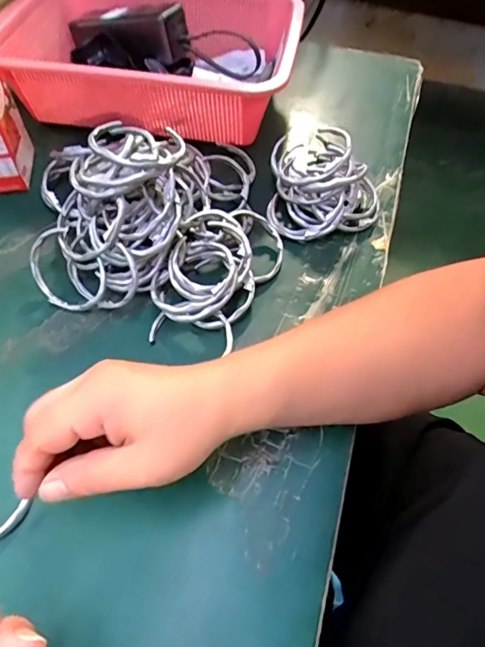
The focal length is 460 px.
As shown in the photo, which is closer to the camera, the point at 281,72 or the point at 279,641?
the point at 279,641

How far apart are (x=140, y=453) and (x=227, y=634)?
10.8cm

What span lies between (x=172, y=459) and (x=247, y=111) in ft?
1.08

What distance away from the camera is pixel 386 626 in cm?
25.0

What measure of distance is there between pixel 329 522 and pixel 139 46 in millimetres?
481

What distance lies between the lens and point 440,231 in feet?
4.71

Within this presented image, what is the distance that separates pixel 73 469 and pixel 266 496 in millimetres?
116

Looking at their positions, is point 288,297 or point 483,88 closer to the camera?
point 288,297

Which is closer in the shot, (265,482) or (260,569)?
(260,569)

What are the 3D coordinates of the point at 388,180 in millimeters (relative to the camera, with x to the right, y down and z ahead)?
(146, -143, 453)

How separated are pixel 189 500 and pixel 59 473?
0.08 meters

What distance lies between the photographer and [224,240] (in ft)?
1.25

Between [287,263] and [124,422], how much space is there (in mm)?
213

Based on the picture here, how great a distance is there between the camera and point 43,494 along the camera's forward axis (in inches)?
9.15

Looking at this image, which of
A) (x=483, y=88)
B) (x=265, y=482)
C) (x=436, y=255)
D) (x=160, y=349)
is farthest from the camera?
(x=483, y=88)

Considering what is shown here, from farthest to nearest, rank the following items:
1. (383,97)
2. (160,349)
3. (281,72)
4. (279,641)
(383,97)
(281,72)
(160,349)
(279,641)

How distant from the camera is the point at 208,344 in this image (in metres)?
0.34

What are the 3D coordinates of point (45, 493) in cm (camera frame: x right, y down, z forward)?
(-9.9, 8.6, 23.2)

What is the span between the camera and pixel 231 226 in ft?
1.20

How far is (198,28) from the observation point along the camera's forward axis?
0.56 meters

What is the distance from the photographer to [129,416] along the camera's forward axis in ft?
0.73

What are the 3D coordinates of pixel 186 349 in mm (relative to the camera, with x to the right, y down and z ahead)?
(-42, 20, 342)

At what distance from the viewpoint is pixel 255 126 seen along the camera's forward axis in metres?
0.44
